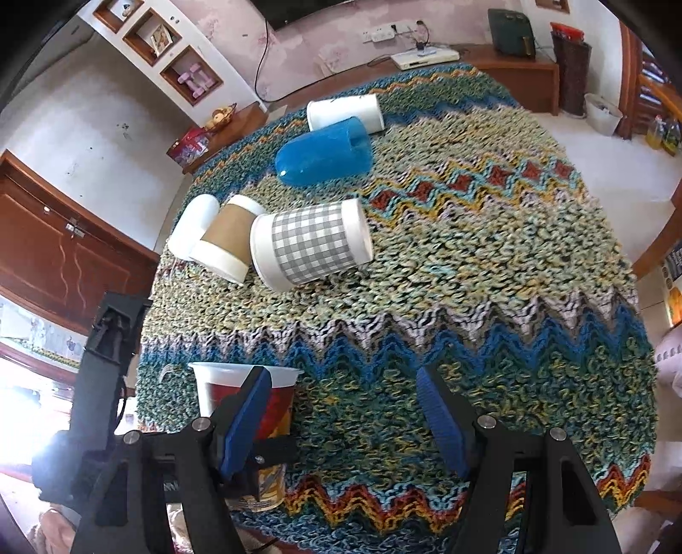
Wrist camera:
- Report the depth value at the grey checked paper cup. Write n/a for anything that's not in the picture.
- 19.1 centimetres
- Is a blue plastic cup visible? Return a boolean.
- True
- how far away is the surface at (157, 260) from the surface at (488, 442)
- 255.2 centimetres
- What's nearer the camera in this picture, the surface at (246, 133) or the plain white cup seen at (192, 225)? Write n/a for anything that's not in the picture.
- The plain white cup seen at (192, 225)
